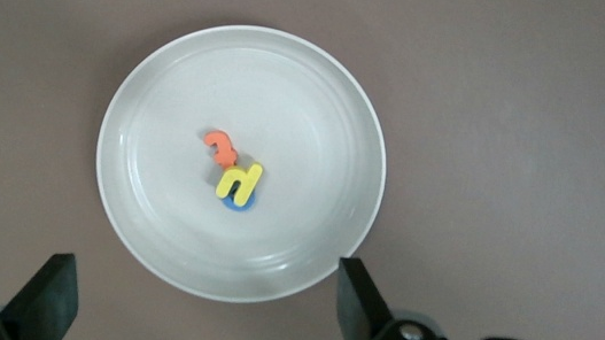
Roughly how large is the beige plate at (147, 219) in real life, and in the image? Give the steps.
Actual span ≈ 20.0 cm
Edge pixels: (97, 164), (385, 164)
Span in the image = 385 - 97 = 288 px
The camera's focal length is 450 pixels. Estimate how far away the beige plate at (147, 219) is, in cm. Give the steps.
Depth = focal length · actual span / span in the image = 450 · 20.0 / 288 = 31.2 cm
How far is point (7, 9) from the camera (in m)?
0.317
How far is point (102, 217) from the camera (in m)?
0.342
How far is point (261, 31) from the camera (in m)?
0.288
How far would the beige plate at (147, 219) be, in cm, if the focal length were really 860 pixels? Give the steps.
Depth = focal length · actual span / span in the image = 860 · 20.0 / 288 = 59.7 cm
